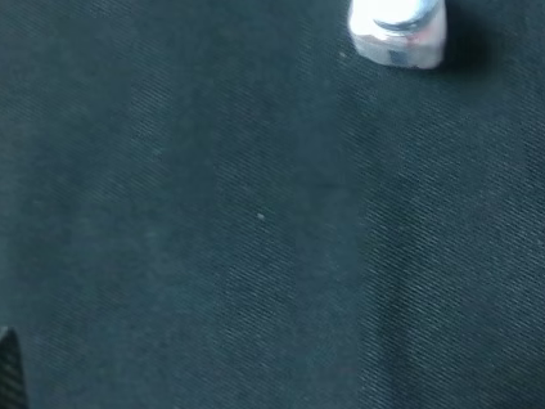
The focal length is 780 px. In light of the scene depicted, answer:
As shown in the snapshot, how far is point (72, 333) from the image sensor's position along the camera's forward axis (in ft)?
1.29

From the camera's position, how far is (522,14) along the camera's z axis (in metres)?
0.36

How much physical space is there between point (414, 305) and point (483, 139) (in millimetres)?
84

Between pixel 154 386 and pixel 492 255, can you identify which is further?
pixel 154 386

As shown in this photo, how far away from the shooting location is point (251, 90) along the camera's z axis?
0.38 m

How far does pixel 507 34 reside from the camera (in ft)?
1.18

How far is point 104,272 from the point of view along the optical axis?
0.39 meters

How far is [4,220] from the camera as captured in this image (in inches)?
15.75

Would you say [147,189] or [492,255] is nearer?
[492,255]

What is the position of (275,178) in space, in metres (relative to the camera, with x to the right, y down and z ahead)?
(0.002, -0.013, 0.377)

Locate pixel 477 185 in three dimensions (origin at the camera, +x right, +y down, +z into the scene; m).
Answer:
(0.095, -0.009, 0.362)

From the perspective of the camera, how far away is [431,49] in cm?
33.0

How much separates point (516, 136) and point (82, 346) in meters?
0.23

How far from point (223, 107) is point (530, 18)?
151 mm

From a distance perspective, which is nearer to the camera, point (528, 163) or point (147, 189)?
point (528, 163)

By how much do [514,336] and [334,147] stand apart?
0.12 metres

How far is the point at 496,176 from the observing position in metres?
0.36

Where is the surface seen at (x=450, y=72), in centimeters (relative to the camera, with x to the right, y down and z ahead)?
(8.4, -6.2, 36.4)

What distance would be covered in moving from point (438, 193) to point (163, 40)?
0.15m

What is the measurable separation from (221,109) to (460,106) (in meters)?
0.12

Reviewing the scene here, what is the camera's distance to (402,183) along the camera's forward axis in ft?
1.20
